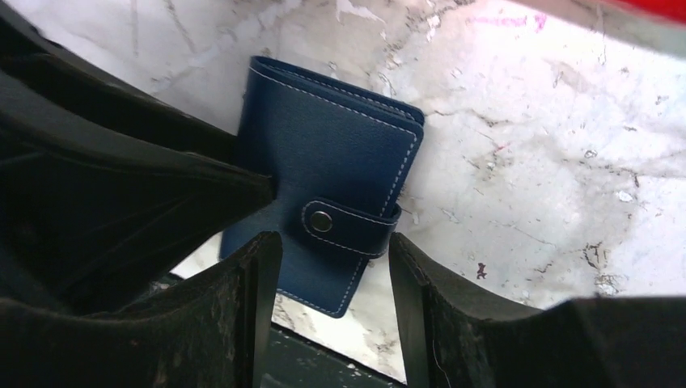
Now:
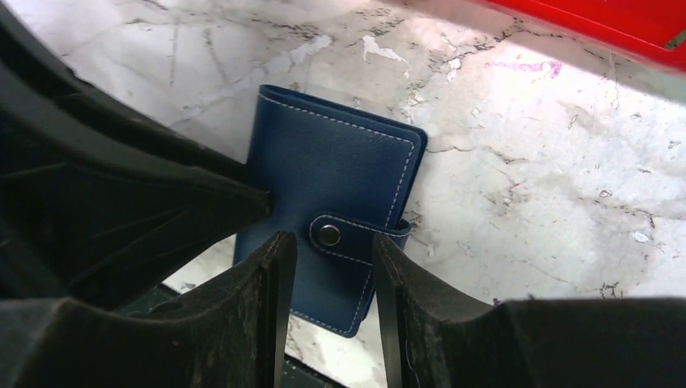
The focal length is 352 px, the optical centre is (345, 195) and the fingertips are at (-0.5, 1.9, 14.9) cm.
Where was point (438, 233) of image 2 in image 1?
[422, 201]
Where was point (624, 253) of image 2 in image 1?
[607, 213]
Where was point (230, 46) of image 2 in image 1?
[194, 10]
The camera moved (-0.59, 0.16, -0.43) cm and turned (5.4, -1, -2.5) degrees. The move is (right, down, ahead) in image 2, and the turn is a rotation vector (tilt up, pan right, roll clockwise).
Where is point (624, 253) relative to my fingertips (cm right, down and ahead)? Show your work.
In image 1: (607, 213)
Lens distortion: small
With the camera's turn undone = (607, 213) rotated by (-5.4, 1, 2.5) degrees = (618, 259)
Shift in x = 618 - 624 = -6 px, too small to triangulate
Depth ≈ 14.3 cm
Right of the camera ≈ 11.5 cm
Down from the camera ≈ 2.4 cm
Offset = (right, down, depth) - fingertips = (11.5, 2.4, 14.3) - (-0.5, 1.9, 14.9) = (12.0, 0.5, -0.6) cm
Between the fingers? no
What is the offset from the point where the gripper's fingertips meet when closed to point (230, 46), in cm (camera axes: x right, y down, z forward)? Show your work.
In image 1: (194, 10)
Lens distortion: small, but there's too little parallax to triangulate reliably
Depth ≈ 16.1 cm
Right of the camera = (x - centre x) * depth / focal length = (230 - 345) * 16.1 / 352 = -5.3 cm
Down from the camera = (y - centre y) * depth / focal length = (46 - 195) * 16.1 / 352 = -6.8 cm
Offset = (right, down, depth) - fingertips = (-5.3, -6.8, 16.1) - (-0.5, 1.9, 14.9) = (-4.8, -8.7, 1.2) cm
Between the fingers? no
